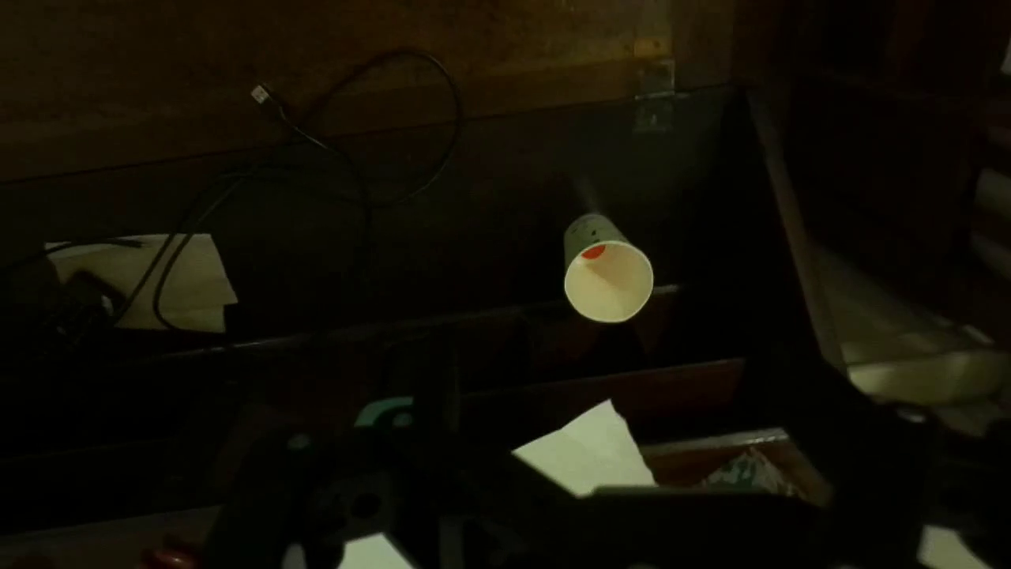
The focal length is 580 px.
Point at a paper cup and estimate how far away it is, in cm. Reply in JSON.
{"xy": [609, 269], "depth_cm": 63.6}
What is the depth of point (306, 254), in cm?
64.6
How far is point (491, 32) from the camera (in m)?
0.550
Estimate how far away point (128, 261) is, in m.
0.635
